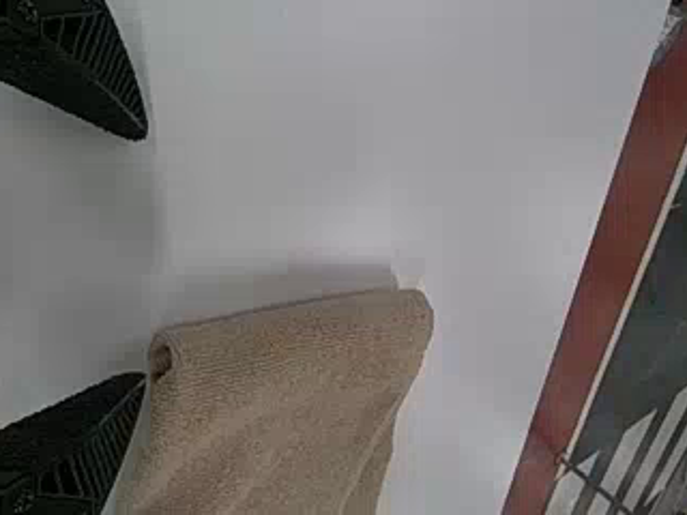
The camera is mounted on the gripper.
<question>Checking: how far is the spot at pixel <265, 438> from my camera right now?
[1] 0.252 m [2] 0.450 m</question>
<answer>1</answer>
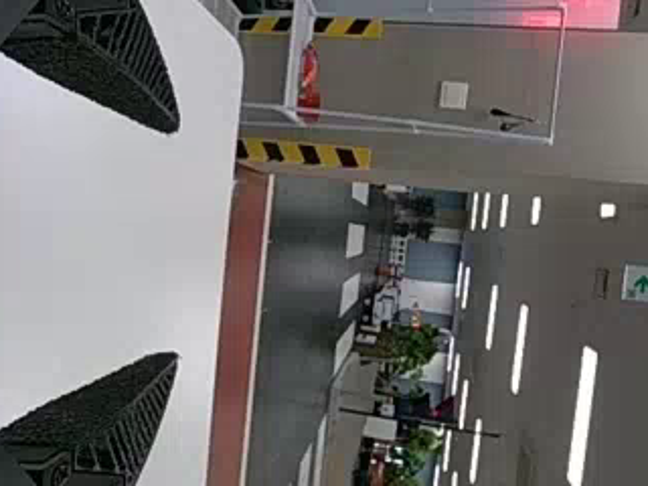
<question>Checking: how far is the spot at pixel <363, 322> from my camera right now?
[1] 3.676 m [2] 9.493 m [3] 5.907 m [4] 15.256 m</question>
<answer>2</answer>
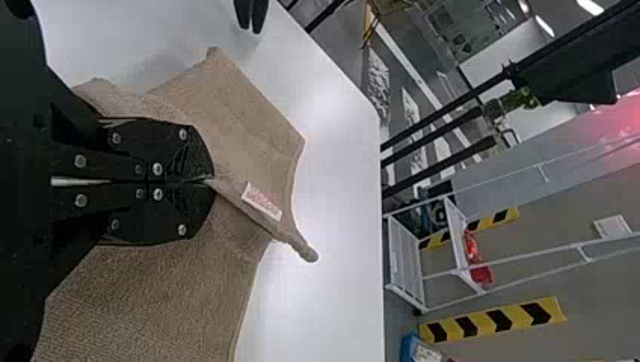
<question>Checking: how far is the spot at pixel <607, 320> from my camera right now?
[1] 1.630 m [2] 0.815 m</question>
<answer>1</answer>
